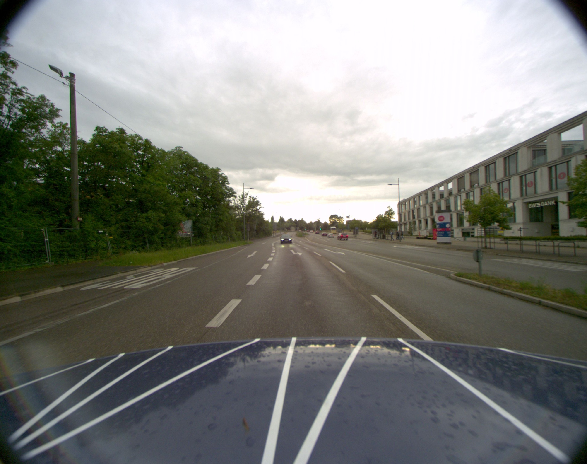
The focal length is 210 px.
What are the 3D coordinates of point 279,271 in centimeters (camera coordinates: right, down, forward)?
(-65, 165, 908)

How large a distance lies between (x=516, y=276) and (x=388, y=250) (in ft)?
36.3

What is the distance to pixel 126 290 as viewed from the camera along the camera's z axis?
6.87 meters

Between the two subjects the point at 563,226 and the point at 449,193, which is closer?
the point at 563,226

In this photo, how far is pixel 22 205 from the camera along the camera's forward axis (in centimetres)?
1184

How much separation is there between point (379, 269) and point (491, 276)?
13.5 feet

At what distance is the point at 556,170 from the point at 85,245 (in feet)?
167

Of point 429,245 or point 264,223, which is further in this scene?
point 264,223

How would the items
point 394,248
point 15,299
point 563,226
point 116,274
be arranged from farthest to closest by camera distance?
point 563,226
point 394,248
point 116,274
point 15,299

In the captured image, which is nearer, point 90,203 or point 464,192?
point 90,203

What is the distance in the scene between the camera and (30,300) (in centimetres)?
592

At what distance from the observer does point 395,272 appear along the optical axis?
8374 mm

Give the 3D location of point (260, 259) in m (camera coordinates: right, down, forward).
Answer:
(-2.31, 1.67, 13.77)

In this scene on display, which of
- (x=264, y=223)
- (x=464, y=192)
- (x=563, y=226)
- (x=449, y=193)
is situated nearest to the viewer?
(x=563, y=226)

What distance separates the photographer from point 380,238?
46.0m

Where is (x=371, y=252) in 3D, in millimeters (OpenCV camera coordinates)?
(6480, 1508, 17393)

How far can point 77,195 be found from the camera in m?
13.3

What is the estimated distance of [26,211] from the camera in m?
12.0

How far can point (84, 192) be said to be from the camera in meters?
15.2

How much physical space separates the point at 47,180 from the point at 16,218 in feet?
27.4

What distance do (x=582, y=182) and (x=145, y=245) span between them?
97.3 ft

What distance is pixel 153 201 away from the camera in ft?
61.7

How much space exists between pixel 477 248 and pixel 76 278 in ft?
88.9
